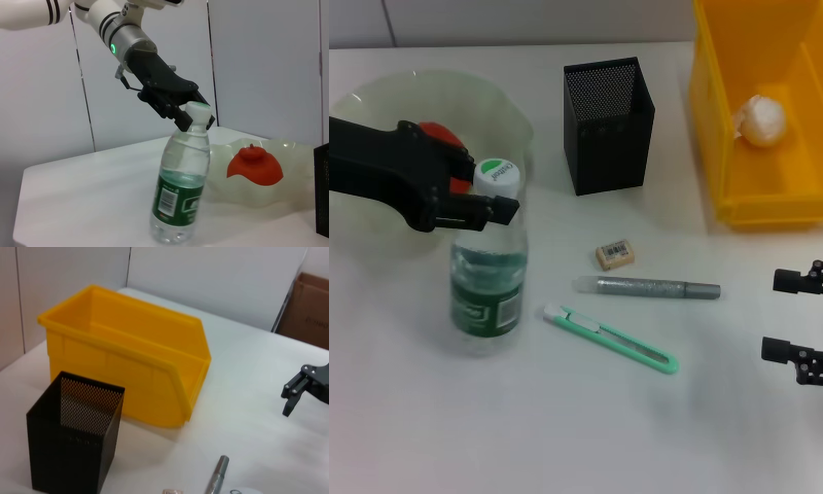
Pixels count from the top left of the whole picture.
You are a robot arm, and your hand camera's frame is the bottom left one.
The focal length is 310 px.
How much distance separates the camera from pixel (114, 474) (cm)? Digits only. 37.4
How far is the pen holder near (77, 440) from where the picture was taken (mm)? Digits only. 282
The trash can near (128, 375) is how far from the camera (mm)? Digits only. 404
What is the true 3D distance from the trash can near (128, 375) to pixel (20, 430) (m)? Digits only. 0.155
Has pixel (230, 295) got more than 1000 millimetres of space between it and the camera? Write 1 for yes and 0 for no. 0
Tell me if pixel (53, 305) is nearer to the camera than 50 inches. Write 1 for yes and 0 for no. 1
